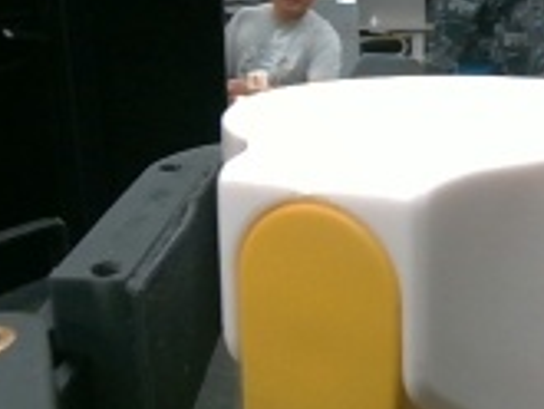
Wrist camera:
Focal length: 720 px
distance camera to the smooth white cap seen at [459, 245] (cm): 6.2
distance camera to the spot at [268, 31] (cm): 215.6
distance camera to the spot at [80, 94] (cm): 142.3
